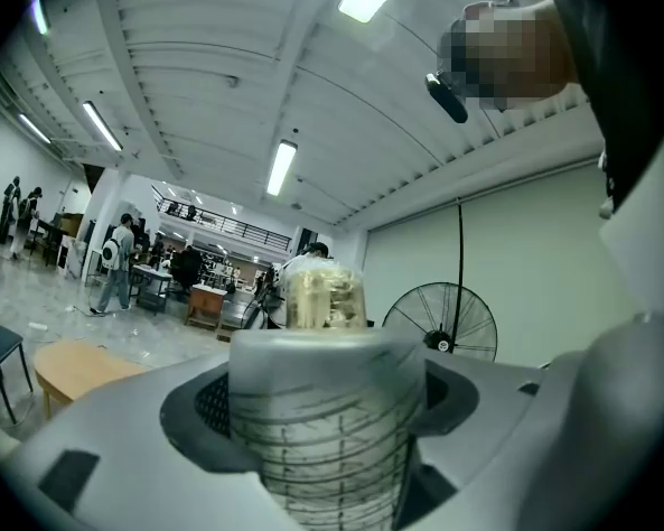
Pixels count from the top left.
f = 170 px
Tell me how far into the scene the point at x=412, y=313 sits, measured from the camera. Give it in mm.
1063
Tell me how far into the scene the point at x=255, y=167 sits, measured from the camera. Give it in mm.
2361
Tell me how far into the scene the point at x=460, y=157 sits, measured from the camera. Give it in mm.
1464
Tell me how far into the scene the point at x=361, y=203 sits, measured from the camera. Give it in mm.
2973
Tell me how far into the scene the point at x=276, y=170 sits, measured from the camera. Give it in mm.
1910
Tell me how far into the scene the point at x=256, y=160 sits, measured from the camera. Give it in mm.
2205
